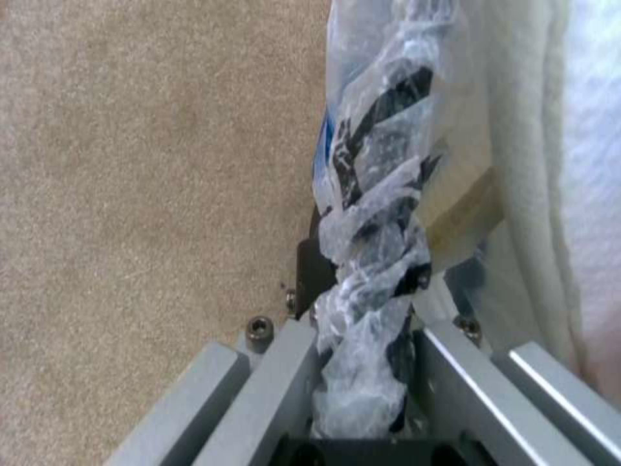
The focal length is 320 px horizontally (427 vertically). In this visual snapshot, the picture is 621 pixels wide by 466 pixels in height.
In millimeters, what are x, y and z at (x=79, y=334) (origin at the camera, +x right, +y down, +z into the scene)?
(-230, 74, 311)

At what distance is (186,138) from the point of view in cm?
35.0

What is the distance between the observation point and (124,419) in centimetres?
31.0

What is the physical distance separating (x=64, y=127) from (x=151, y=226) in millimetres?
121

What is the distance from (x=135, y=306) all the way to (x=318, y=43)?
307 mm

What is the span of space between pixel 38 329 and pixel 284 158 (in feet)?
0.918

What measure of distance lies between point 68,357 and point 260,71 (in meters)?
0.304

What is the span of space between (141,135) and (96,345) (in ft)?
0.557

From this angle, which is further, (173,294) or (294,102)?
(294,102)

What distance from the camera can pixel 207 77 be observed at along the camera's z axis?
0.361m

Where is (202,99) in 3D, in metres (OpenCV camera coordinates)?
(-0.121, -0.116, 0.357)

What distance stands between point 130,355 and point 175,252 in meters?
0.089

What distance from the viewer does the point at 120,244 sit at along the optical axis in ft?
1.072

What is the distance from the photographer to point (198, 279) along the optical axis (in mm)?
336

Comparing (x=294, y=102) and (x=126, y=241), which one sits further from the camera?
(x=294, y=102)

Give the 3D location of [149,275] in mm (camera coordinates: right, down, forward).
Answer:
(-168, 31, 328)

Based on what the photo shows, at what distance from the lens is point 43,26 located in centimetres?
33.9

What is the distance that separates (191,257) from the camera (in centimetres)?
33.7

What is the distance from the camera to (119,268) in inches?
12.77

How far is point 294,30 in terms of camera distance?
38.4cm
